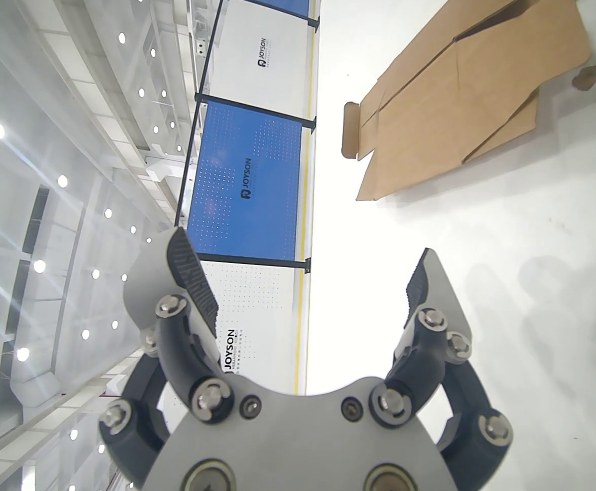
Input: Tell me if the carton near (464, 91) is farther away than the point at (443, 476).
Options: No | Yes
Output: Yes
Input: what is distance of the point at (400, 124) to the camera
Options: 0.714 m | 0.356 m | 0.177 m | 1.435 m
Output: 0.177 m
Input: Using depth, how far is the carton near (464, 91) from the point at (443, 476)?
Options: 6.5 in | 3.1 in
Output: 6.5 in
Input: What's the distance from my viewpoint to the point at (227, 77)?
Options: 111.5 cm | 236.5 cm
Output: 236.5 cm
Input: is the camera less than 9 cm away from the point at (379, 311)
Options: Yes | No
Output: No
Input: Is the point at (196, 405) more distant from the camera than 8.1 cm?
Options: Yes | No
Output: No
